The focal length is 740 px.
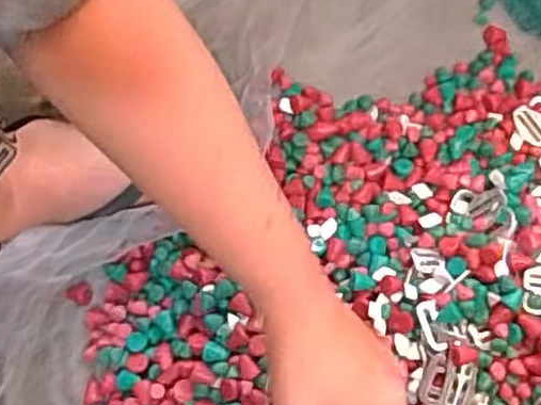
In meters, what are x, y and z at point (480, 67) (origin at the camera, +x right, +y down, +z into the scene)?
(0.163, -0.105, 0.557)

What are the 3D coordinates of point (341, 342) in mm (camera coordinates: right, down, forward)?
(38, 74, 392)

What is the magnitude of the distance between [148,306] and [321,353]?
19.3 centimetres

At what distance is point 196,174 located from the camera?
13.88 inches

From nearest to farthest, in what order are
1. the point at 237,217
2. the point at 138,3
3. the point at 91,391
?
1. the point at 138,3
2. the point at 237,217
3. the point at 91,391

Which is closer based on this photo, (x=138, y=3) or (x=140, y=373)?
(x=138, y=3)

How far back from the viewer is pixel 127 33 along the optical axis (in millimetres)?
319

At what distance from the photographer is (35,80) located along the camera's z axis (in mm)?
336

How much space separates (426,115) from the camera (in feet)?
1.80

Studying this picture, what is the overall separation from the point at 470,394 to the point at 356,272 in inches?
4.36

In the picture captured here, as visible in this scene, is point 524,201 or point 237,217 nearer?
point 237,217

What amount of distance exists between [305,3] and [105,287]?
252 mm

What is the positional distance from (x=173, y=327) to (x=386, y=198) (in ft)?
0.58

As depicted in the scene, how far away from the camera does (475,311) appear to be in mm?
471

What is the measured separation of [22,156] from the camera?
52.4 cm

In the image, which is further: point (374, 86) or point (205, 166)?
point (374, 86)

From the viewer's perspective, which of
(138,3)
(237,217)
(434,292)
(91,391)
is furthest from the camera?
(91,391)

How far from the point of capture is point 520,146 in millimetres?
534

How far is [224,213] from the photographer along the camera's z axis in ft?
1.18

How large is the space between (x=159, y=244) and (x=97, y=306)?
0.06 meters

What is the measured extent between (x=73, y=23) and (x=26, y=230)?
0.24 meters

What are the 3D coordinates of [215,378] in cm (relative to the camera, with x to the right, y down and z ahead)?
(-3.6, 11.7, 50.5)

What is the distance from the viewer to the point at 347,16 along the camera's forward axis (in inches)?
22.35
